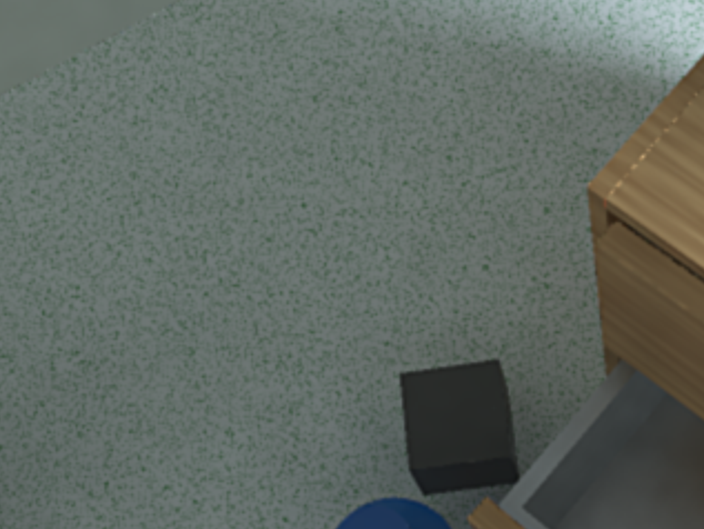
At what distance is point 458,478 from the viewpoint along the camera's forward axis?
722mm

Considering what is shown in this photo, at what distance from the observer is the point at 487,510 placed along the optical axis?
2.030 ft

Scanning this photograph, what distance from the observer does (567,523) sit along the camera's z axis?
2.347ft

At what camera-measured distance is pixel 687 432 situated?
2.366 feet

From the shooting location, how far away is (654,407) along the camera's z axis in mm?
726
